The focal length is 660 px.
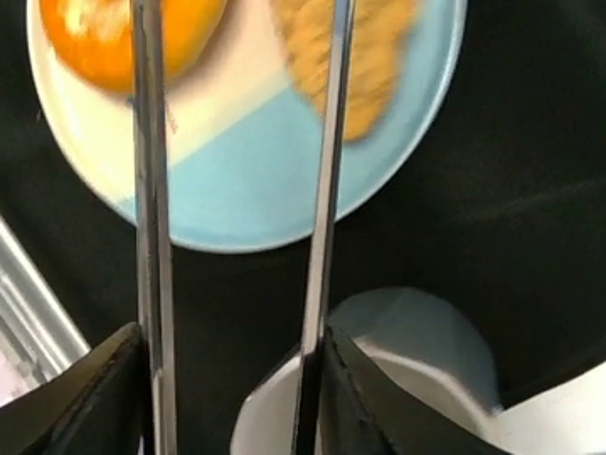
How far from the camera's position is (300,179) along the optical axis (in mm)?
295

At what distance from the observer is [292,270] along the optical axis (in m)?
0.31

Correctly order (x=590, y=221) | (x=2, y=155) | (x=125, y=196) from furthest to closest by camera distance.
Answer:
1. (x=2, y=155)
2. (x=125, y=196)
3. (x=590, y=221)

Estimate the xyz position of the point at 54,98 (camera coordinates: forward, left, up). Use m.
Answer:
(0.330, 0.126, 0.065)

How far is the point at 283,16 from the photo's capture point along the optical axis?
0.27m

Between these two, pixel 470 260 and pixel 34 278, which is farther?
pixel 34 278

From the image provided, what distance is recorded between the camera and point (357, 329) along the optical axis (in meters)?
0.21

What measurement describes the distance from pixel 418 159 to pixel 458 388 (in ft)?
0.40

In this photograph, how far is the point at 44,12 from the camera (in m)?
0.29

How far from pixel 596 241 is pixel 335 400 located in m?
0.19

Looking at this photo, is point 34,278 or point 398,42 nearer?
point 398,42

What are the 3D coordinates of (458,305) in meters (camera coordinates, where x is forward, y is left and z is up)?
(0.283, -0.066, -0.034)

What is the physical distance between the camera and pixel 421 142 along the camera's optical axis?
11.04 inches

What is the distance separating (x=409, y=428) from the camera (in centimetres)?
8.7

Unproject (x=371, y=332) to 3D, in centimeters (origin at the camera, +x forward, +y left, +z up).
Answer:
(20.4, -2.1, -3.3)

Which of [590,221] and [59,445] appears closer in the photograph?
[59,445]

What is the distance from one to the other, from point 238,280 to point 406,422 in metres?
0.23

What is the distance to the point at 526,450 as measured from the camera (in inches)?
11.47

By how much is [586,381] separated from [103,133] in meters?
0.25

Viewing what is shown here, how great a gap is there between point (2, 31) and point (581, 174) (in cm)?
28.9

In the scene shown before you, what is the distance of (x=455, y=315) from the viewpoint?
25.9cm

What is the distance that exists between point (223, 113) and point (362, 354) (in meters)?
0.20

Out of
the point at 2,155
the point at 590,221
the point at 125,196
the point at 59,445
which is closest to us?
the point at 59,445
